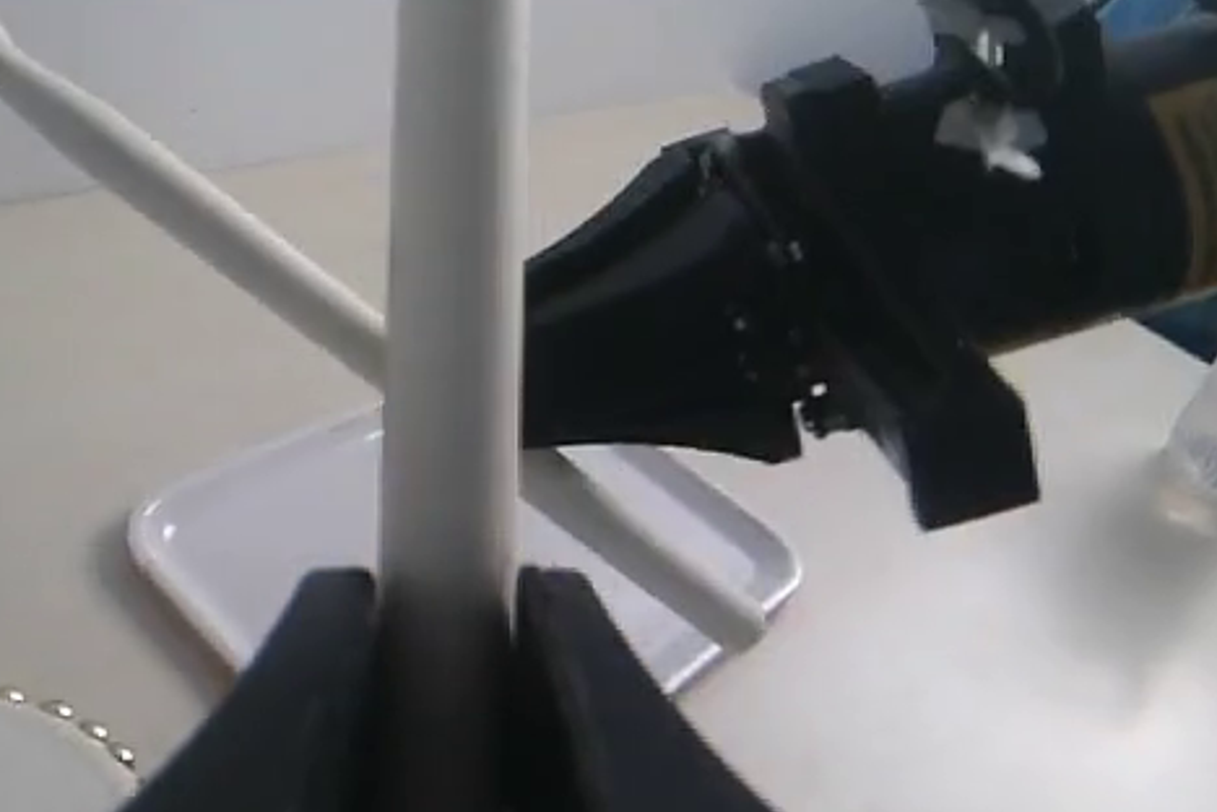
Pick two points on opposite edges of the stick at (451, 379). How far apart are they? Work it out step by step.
Real size ≈ 1.1 cm
Edge pixels: (386, 377), (521, 382)
Size in the image = √((521 - 386)² + (382 - 377)²) = 135 px
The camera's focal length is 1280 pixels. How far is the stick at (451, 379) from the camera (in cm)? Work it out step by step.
Distance = focal length × real size / size in the image = 1280 × 1.1 / 135 = 10.4 cm
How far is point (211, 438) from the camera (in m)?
0.585
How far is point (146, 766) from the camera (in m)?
0.441
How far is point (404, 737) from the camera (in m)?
0.103
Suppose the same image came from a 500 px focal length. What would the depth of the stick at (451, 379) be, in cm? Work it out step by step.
Distance = focal length × real size / size in the image = 500 × 1.1 / 135 = 4.1 cm
